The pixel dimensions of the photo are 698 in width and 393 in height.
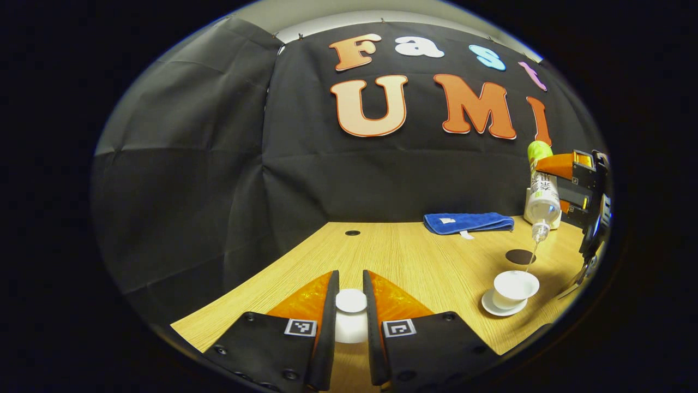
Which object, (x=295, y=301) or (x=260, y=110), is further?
(x=260, y=110)

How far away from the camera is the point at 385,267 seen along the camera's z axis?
370mm

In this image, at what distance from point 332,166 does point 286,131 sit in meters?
0.267

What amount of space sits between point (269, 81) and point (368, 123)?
55.9 cm

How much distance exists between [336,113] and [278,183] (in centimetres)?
42.8

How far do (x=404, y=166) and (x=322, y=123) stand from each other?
410 millimetres

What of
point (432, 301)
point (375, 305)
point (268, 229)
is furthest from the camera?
point (268, 229)

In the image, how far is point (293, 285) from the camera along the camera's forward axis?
286 mm

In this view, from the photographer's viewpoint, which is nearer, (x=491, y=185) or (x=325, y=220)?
(x=491, y=185)

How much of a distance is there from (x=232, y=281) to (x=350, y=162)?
2.221 ft

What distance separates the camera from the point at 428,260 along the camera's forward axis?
0.382 meters

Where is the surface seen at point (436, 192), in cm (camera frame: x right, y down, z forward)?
(35.7, -3.3, 64.6)

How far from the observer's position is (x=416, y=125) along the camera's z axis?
0.591 m

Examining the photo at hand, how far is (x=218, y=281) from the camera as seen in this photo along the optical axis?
1.191ft

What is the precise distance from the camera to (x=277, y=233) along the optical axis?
2.395 feet

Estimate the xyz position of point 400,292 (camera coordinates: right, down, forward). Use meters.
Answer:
(0.037, 0.076, 0.105)

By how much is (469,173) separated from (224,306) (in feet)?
2.828

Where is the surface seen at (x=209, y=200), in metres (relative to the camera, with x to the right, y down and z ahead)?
(-0.406, 0.003, 0.389)

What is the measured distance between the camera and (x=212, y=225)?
15.46 inches

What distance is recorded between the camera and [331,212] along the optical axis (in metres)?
0.791

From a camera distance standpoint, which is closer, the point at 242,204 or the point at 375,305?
the point at 375,305

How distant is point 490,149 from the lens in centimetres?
50.9

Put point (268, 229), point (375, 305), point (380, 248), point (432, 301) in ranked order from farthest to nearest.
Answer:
point (268, 229), point (380, 248), point (432, 301), point (375, 305)
